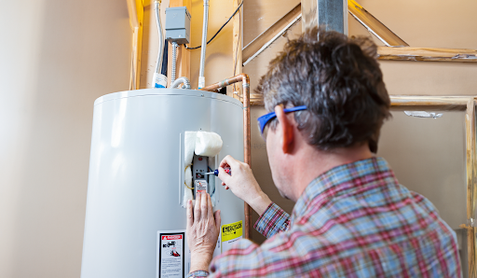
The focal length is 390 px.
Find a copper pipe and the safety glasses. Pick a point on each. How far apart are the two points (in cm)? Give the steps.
Copper pipe: at (245, 133), depth ≈ 137.5 cm
Safety glasses: at (271, 117), depth ≈ 73.4 cm
Offset across the image ≈ 4.5 cm
Depth offset = 137.5 - 73.4 = 64.1 cm
Straight-line distance = sqrt(offset across the image^2 + depth offset^2) = sqrt(4.5^2 + 64.1^2) = 64.3 cm
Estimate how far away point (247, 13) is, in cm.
169.1
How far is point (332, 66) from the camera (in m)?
0.654
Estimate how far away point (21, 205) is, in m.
1.142
